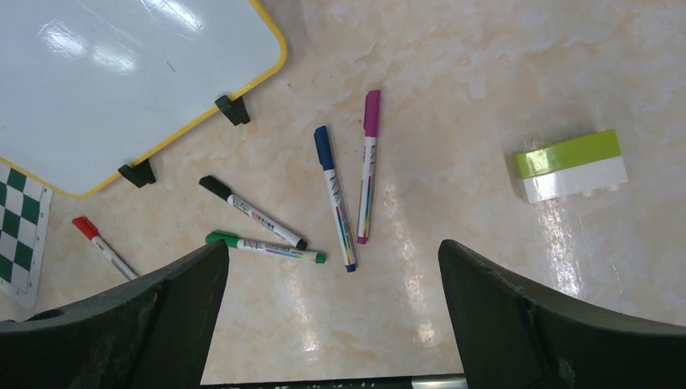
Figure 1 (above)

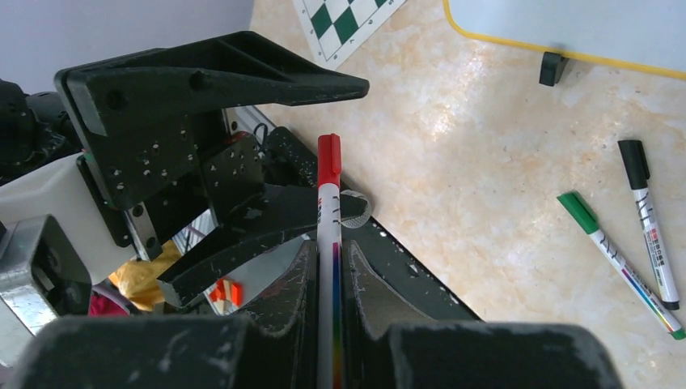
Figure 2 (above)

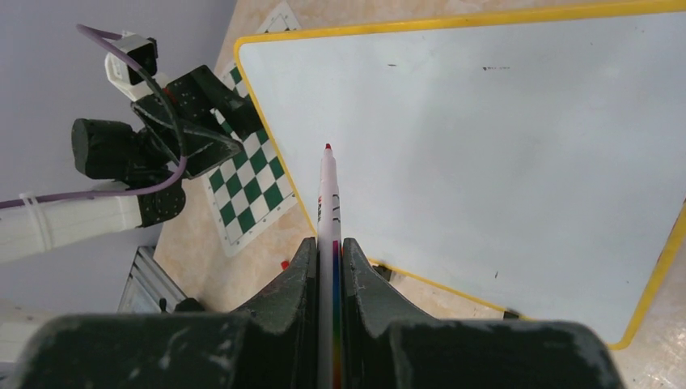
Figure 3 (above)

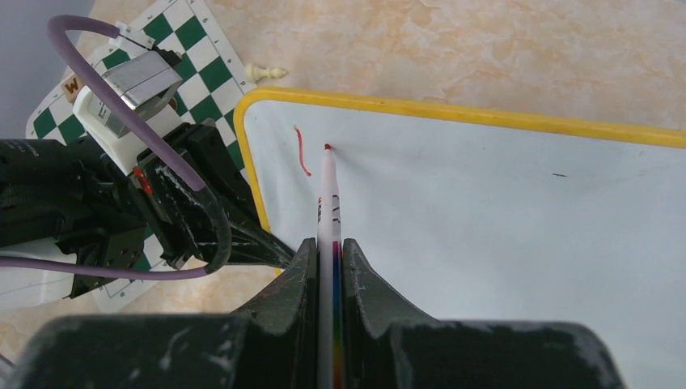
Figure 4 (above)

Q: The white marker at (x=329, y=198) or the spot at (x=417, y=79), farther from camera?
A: spot at (x=417, y=79)
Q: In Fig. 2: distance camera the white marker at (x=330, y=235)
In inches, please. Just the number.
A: 5.7
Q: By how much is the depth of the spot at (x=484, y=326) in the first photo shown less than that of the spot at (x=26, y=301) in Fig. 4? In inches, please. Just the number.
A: 6.4
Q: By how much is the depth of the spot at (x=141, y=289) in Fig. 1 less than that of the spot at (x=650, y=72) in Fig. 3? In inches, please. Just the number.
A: 2.8
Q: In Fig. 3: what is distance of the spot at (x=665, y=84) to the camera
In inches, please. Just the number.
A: 6.2
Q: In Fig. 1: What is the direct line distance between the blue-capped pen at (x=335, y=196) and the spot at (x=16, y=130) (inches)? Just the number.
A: 13.4
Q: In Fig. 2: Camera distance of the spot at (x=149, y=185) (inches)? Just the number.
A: 6.3
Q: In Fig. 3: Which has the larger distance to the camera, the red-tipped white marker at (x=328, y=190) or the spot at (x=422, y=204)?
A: spot at (x=422, y=204)
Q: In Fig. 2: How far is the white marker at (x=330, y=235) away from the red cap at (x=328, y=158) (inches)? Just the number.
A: 2.0
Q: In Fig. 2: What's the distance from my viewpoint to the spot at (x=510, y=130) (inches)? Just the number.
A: 13.8
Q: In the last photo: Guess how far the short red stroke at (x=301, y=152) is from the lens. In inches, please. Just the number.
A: 8.1
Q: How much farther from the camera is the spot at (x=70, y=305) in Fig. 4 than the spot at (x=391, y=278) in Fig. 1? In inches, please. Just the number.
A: 5.3
